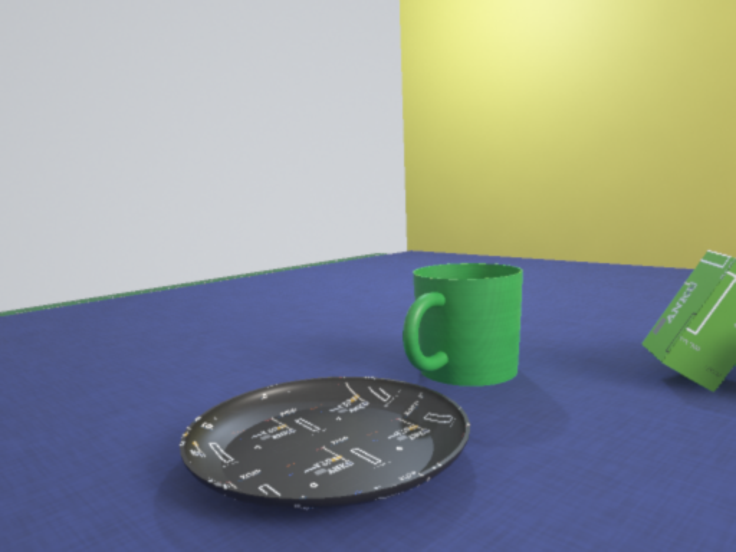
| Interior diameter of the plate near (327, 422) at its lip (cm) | 14.7 |
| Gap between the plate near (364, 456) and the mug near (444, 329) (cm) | 1.6 |
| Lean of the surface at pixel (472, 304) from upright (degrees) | 2 |
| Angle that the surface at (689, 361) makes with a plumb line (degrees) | 0 |
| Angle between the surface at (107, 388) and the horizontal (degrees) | 0 |
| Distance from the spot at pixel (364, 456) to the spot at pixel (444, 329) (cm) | 13.1 |
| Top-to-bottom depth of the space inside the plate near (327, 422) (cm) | 1.3 |
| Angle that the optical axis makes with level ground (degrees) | 9 |
